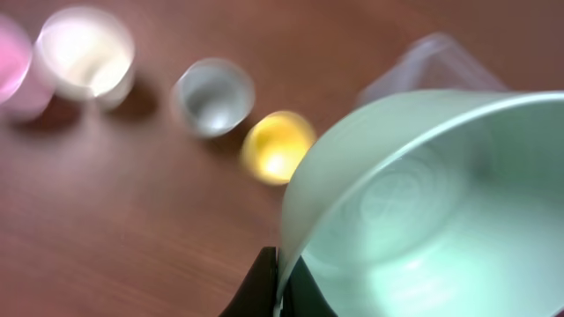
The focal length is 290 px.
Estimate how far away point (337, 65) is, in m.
0.461
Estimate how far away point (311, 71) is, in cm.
44.4
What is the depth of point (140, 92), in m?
0.360
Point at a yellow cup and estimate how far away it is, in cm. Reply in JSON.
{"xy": [280, 137], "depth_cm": 38.7}
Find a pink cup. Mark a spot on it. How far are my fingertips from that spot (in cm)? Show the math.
Where the fingertips would meet: at (280, 260), depth ≈ 9.5 cm
Pink cup: at (26, 87), depth ≈ 31.3 cm
Forward = object depth − fingertip depth = 31.3 − 9.5 = 21.8 cm
Right of the fingertips ≈ -28.2 cm
Down from the fingertips ≈ -11.3 cm
Total distance = √(forward² + right² + down²) = √(21.8² + (-28.2)² + (-11.3)²) = 37.4 cm
